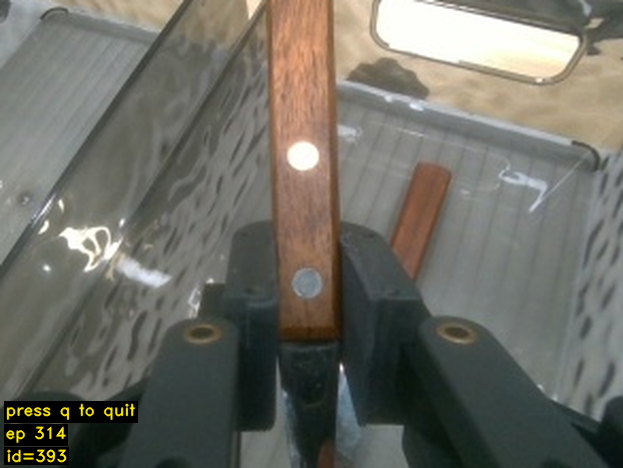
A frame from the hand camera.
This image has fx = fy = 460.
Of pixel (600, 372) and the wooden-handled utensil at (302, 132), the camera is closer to the wooden-handled utensil at (302, 132).
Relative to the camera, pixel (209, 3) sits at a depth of 7.4 inches.
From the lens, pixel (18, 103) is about 9.8 inches away.
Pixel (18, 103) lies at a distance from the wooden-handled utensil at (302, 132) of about 9.6 inches.
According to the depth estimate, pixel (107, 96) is 9.9 inches from the camera.
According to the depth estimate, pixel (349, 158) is 9.2 inches from the camera.
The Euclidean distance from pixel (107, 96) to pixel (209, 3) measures 3.9 inches.
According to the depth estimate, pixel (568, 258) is 8.4 inches from the camera.
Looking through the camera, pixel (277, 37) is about 3.4 inches away.
